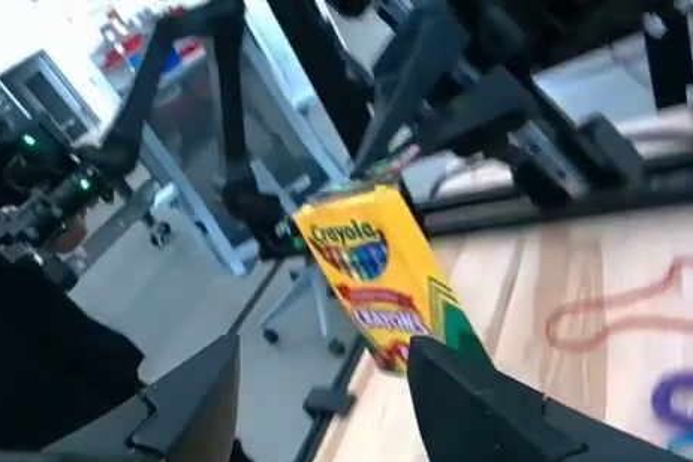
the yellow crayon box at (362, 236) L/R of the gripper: Right.
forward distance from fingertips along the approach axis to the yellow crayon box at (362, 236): 10 cm.
